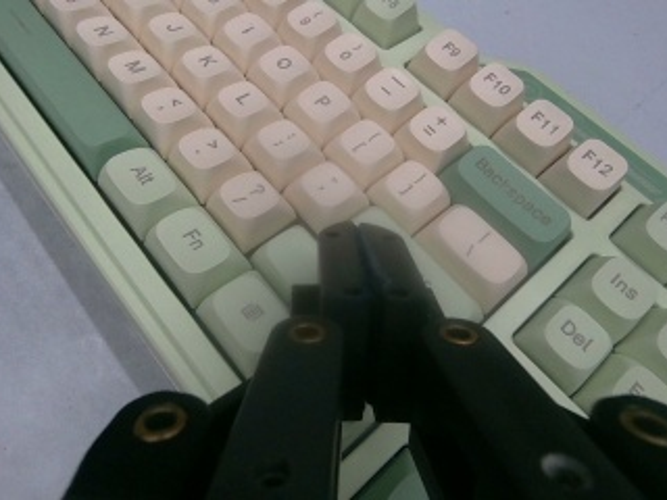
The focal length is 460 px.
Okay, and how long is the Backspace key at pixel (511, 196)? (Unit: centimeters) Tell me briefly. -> 3.4 cm, roughly.
